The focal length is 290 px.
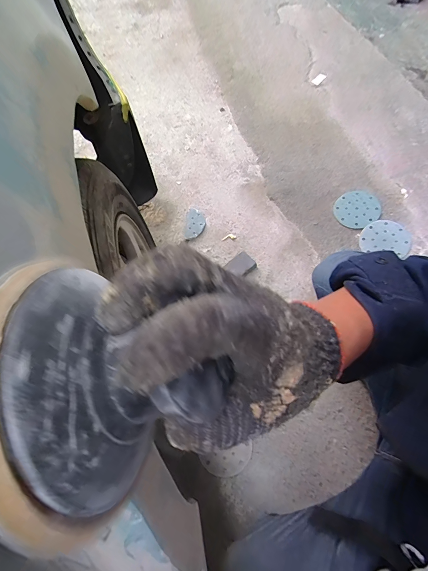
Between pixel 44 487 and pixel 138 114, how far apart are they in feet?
5.338

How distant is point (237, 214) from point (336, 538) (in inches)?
36.96

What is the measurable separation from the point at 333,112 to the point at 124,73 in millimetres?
1156

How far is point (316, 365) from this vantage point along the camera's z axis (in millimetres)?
165

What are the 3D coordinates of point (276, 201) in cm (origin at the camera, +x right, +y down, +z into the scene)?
(24.1, -32.7, 110.7)

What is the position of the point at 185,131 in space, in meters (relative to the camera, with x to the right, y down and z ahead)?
(-0.132, -0.718, 1.327)

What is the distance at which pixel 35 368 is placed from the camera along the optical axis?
112 mm

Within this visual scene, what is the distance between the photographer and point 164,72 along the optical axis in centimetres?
153.0

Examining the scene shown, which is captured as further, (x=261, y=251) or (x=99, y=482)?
(x=261, y=251)

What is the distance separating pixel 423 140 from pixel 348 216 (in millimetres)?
439

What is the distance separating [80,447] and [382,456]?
52.3 cm

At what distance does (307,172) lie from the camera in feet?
3.701

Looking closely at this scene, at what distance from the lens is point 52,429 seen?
111mm

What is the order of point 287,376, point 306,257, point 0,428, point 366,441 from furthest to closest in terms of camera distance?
1. point 306,257
2. point 366,441
3. point 287,376
4. point 0,428

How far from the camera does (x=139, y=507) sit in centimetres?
20.0

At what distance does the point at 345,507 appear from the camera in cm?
48.3

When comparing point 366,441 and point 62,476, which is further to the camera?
point 366,441

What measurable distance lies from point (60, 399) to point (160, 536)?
0.183m

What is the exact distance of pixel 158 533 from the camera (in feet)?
0.717

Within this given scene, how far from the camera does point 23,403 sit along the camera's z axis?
0.347 feet

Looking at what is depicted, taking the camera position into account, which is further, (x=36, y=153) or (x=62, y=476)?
(x=36, y=153)

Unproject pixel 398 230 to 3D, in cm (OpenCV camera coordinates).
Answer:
(61.6, -18.3, 95.2)

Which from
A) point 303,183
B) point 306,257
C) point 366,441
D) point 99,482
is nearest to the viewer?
point 99,482
